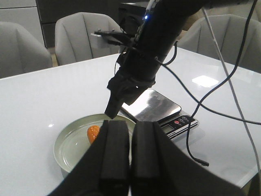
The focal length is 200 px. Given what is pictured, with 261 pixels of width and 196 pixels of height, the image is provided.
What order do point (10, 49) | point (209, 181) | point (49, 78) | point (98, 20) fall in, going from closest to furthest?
1. point (209, 181)
2. point (49, 78)
3. point (10, 49)
4. point (98, 20)

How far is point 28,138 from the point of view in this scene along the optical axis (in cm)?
49.2

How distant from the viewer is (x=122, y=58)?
34.1 centimetres

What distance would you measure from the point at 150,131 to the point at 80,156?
0.36m

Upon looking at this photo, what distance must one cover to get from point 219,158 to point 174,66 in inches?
20.60

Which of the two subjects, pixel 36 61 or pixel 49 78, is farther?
pixel 36 61

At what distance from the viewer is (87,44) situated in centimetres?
125.5

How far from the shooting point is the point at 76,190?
0.203 ft

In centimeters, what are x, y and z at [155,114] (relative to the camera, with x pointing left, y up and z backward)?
(-6.5, -6.6, -51.6)

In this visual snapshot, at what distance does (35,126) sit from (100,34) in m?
0.35

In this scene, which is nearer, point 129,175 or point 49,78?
point 129,175

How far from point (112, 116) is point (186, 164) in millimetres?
304

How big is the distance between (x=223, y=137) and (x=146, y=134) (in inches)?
18.25

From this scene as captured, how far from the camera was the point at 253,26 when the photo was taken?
3.476ft

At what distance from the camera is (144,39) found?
311 mm

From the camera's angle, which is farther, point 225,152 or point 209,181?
point 225,152

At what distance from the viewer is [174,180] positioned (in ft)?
0.21

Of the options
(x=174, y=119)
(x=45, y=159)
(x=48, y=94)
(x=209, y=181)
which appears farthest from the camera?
(x=48, y=94)

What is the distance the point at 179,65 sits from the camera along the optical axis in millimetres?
907

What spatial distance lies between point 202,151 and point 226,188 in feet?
1.42

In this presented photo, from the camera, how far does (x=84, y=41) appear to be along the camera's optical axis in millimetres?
1242

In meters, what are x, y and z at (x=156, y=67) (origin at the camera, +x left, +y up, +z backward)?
(-0.042, 0.036, -0.330)

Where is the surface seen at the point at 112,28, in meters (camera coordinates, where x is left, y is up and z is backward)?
(0.119, 0.382, -1.265)
